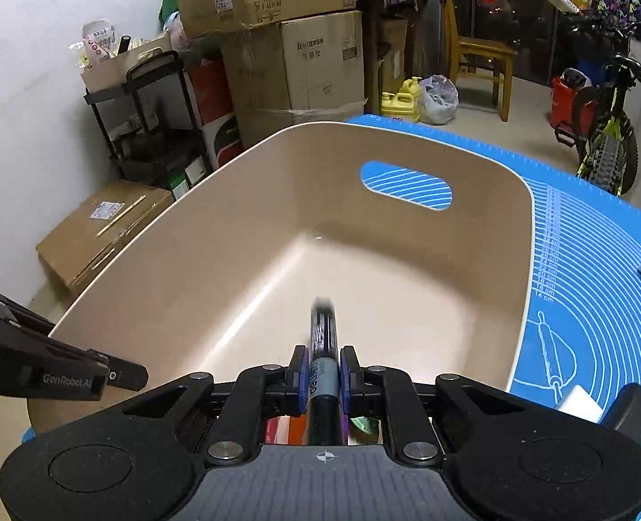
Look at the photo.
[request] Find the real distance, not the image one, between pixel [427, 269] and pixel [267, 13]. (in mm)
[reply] The distance is about 723 mm.
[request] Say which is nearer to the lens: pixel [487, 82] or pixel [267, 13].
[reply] Pixel [267, 13], it seems.
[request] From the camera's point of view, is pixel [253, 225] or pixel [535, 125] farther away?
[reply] That's pixel [535, 125].
